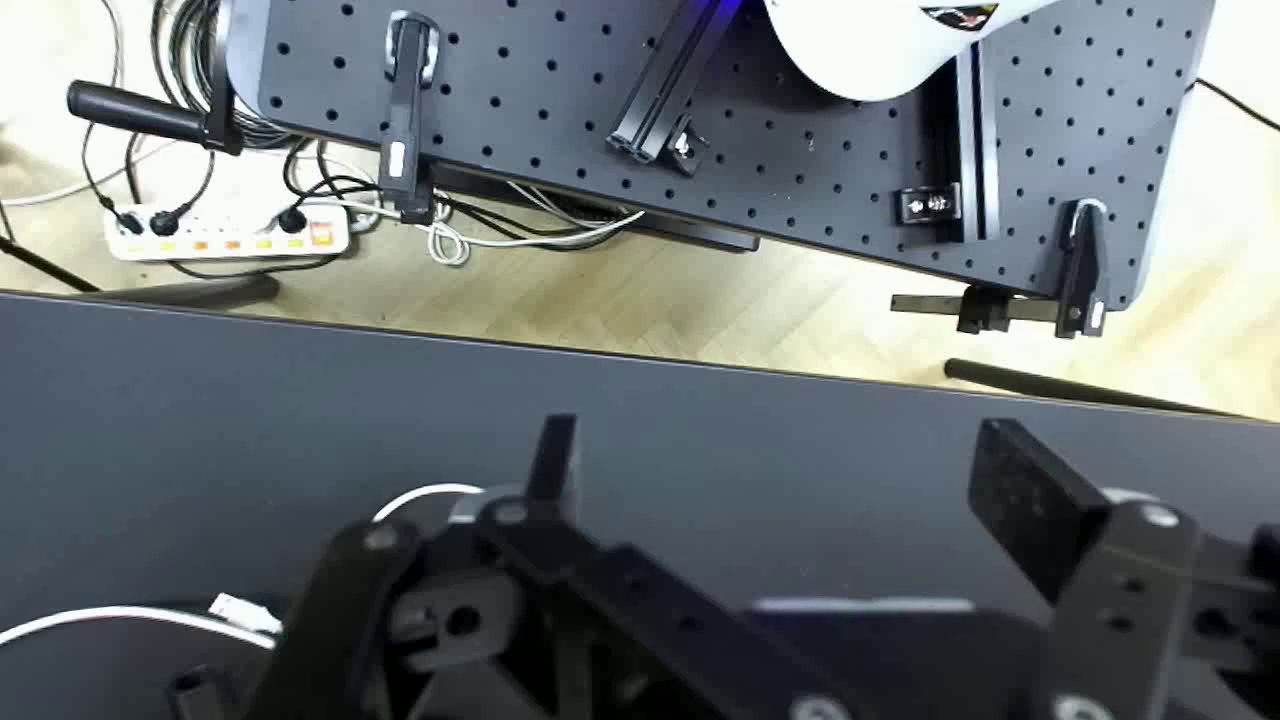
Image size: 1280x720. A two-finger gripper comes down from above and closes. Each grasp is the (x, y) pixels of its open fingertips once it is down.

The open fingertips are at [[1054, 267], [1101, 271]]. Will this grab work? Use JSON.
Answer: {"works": true}

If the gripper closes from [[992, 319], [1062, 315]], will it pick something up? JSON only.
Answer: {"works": false, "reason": "finger_hits_object"}

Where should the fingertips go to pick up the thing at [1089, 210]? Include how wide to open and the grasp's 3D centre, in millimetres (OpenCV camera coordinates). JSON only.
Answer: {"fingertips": [[1043, 248], [1113, 298]], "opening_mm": 80, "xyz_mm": [341, -70, 573]}

